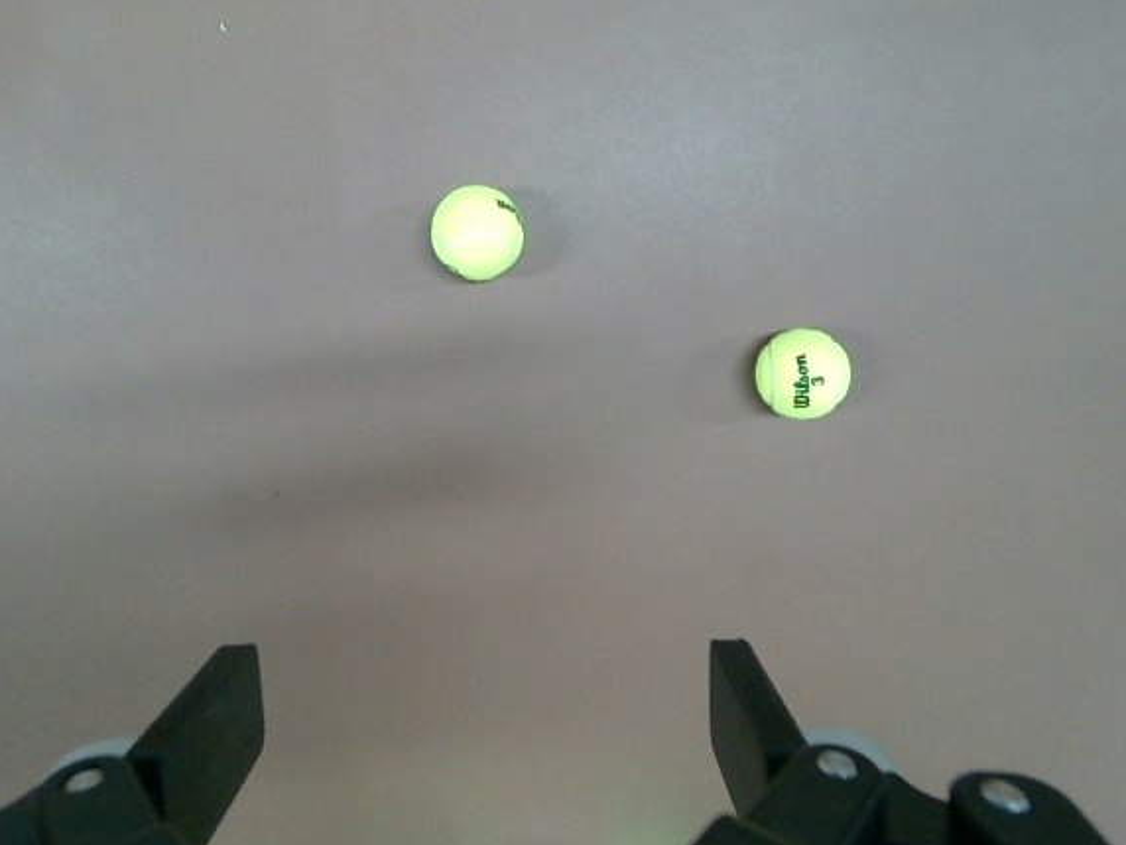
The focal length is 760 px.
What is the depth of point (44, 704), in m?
0.679
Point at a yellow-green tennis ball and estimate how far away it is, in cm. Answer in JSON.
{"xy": [477, 225], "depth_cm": 53.1}
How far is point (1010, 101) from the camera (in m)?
0.565
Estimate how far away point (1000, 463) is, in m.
0.620
